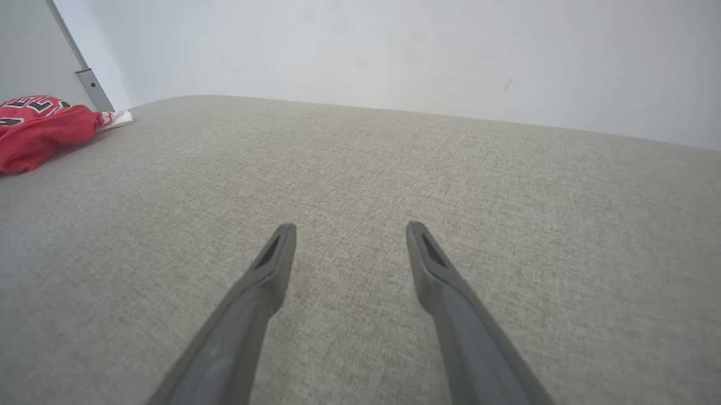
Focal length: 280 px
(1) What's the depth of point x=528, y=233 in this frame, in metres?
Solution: 0.12 metres
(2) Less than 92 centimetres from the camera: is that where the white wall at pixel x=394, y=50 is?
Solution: yes
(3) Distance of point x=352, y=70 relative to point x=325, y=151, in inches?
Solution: 14 inches
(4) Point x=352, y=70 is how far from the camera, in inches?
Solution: 19 inches
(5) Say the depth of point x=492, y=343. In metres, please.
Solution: 0.06 metres
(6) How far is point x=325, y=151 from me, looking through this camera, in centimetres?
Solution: 20 centimetres
